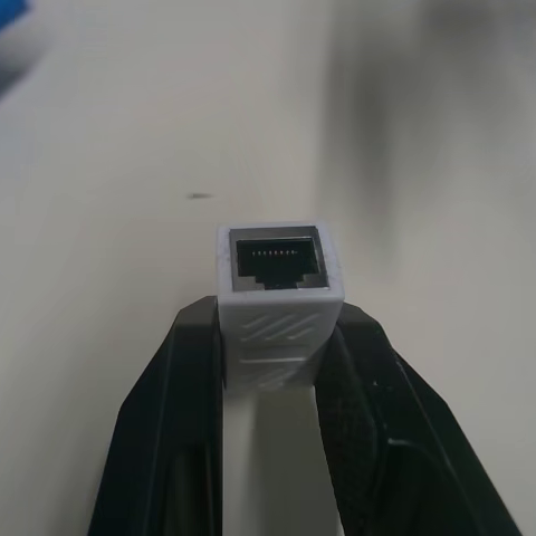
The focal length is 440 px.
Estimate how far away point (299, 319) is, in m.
0.08
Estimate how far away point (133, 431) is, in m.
0.06
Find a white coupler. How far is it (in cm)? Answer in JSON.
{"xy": [276, 293], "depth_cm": 7.4}
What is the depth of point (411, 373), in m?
0.07
